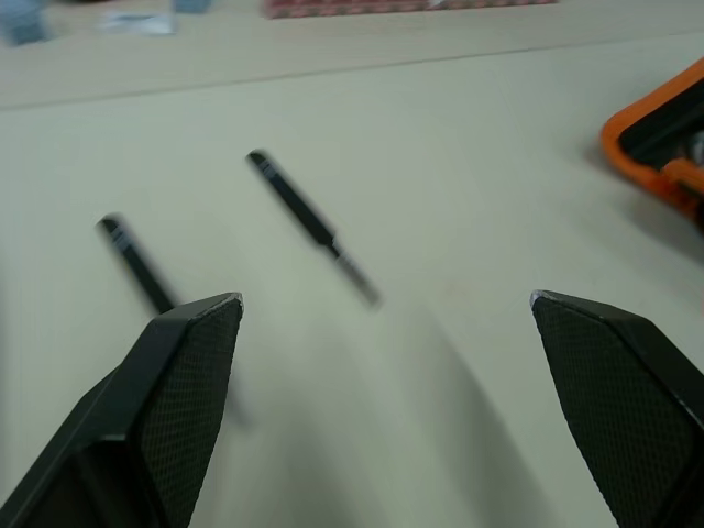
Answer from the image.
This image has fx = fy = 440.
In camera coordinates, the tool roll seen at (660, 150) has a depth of 212 millimeters.
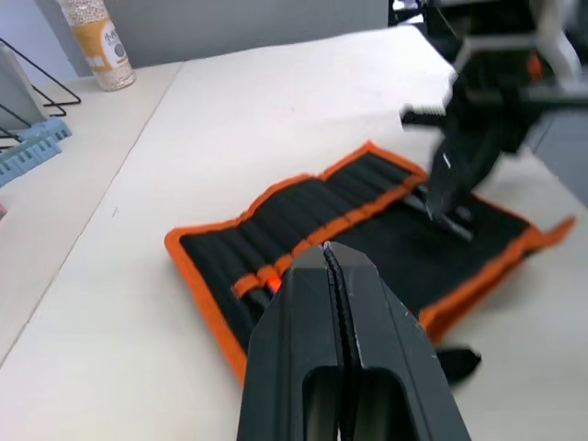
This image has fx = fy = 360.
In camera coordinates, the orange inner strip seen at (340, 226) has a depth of 247 millimeters.
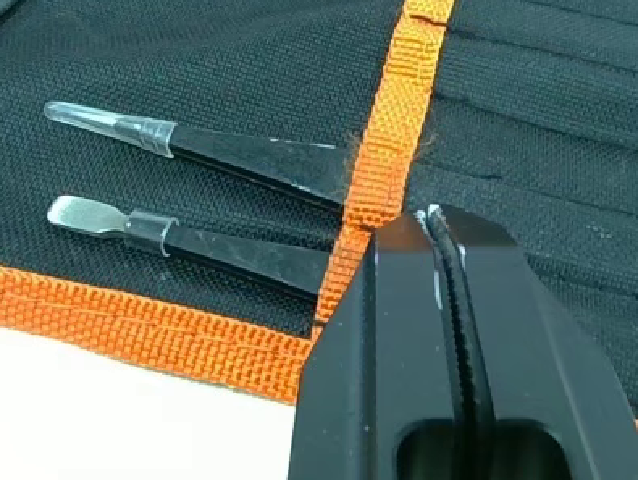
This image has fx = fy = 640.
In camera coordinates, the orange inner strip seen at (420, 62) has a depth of 118 millimeters.
